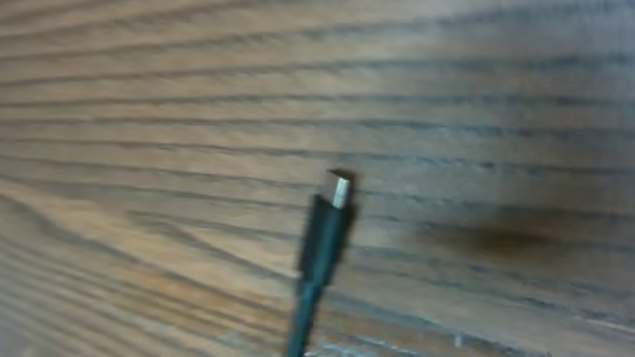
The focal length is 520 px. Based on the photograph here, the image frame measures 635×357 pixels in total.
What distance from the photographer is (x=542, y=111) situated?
0.12 metres

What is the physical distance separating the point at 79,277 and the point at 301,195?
0.09 meters

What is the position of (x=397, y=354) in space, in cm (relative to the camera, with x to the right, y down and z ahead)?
(2.0, 4.4, 13.2)

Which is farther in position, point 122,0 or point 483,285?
point 122,0

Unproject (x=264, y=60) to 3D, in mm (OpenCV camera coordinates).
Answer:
(-14, -30, 135)

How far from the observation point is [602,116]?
11.2 centimetres

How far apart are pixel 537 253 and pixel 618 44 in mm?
45

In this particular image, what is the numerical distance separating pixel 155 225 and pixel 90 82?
4.9 centimetres

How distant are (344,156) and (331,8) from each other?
0.116ft

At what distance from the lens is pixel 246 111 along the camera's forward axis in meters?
0.14

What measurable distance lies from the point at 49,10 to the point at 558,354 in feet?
0.56

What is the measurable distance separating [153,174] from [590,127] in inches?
4.37

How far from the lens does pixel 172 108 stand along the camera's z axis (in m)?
0.15

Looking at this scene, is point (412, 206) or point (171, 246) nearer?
point (412, 206)

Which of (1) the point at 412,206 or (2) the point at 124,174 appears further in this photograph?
(2) the point at 124,174

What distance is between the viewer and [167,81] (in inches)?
5.76

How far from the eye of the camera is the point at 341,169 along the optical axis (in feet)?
0.43

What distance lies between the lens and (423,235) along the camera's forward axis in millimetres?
127

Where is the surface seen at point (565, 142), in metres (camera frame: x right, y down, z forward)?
(0.051, -0.007, 0.115)

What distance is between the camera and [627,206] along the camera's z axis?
0.368 feet

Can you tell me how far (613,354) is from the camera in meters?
0.12
